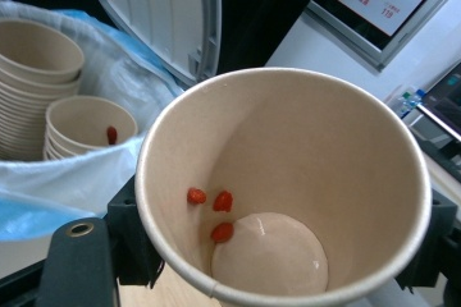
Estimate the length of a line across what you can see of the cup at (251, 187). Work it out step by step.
True size ≈ 7.0 cm
Edge pixels: (136, 187), (429, 187)
Size in the image = 429 - 136 = 293 px
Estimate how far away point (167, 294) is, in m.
0.39
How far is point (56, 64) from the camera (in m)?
0.28
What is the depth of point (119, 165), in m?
0.21
